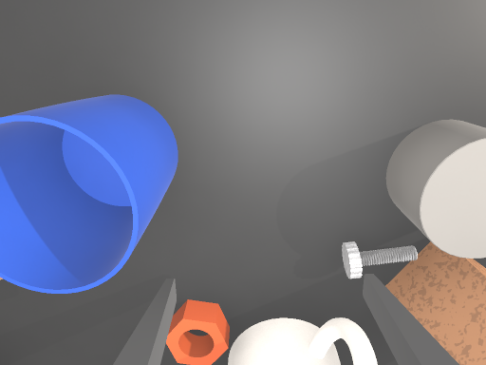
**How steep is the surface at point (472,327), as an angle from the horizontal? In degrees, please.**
90°

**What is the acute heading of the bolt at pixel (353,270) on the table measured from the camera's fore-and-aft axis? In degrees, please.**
79°

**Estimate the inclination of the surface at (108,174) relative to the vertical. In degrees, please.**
90°

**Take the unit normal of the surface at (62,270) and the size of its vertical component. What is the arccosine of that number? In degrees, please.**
90°

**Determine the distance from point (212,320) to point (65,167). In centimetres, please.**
11.3 centimeters

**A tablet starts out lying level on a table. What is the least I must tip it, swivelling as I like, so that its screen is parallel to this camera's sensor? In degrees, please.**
19°

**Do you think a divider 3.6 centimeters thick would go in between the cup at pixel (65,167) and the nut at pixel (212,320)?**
yes

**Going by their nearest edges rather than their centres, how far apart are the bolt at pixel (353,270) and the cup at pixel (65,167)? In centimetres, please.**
9.7 centimeters

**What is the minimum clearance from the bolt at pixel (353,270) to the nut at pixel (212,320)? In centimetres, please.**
7.7 centimeters

